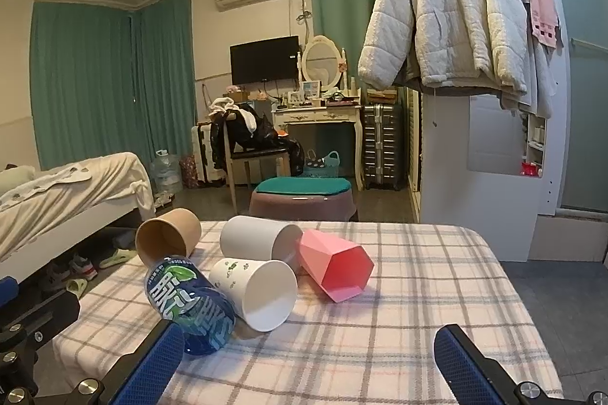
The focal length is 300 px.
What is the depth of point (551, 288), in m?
1.049
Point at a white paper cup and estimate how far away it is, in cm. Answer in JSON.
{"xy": [260, 291], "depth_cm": 28.8}
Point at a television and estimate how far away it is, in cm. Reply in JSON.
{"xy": [271, 59], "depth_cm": 259.1}
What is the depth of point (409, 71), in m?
0.973
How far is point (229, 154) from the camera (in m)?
1.951
